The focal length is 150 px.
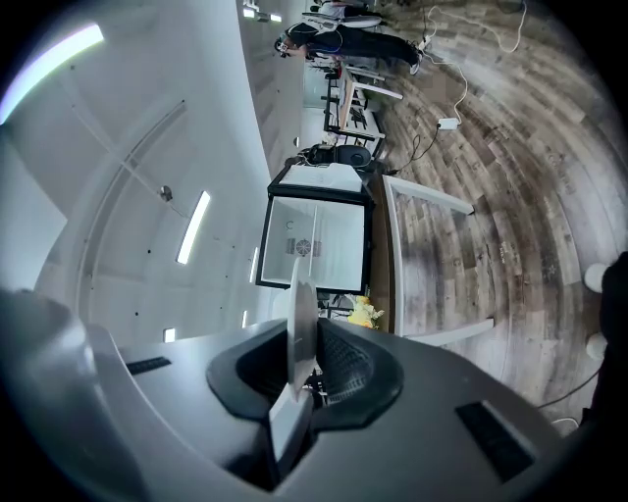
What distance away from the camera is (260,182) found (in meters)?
3.657

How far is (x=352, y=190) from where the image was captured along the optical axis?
634 mm

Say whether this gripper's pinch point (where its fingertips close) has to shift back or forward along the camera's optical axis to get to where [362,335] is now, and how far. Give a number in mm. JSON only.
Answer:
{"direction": "back", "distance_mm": 32}

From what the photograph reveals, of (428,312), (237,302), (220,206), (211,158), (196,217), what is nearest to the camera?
(428,312)

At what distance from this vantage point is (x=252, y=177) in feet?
11.439

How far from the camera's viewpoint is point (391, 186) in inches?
24.97

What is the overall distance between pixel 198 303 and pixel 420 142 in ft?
15.889

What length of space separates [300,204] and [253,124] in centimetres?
259.8

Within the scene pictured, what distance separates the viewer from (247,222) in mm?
4105

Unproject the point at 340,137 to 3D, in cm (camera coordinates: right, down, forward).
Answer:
(50.9, -204.5, 236.7)

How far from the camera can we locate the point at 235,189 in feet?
10.932

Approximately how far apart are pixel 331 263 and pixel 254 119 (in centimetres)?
278.6

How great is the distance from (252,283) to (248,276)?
0.872ft

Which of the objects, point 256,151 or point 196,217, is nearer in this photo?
point 196,217

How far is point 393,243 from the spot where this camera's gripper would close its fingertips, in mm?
523

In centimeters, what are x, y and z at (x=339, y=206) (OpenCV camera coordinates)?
(12.4, -19.5, 67.8)

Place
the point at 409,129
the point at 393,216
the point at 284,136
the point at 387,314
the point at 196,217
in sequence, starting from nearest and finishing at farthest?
1. the point at 387,314
2. the point at 393,216
3. the point at 409,129
4. the point at 196,217
5. the point at 284,136

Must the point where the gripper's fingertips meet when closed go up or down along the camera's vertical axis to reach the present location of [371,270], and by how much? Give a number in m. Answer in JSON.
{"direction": "down", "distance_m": 0.045}

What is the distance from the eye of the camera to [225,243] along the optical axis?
3545mm

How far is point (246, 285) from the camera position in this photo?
458.3cm

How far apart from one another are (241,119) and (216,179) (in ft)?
4.659

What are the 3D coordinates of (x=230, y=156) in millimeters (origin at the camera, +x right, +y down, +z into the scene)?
(-1825, -2027, 2740)

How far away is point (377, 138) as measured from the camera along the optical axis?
7.042 feet

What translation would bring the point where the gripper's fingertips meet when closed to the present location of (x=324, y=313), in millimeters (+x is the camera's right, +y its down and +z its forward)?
(72, 311, 675)

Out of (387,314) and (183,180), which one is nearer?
(387,314)

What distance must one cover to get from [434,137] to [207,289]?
476.1 centimetres

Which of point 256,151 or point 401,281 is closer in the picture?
point 401,281
